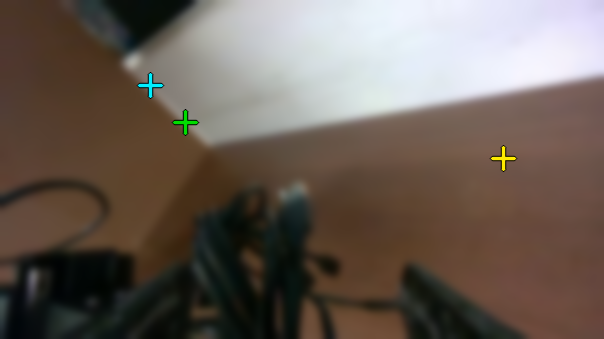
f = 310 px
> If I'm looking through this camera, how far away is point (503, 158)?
0.461 m
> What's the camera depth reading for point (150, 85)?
0.982 m
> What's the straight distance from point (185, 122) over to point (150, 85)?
0.164 m
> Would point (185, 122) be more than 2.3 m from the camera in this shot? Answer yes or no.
no
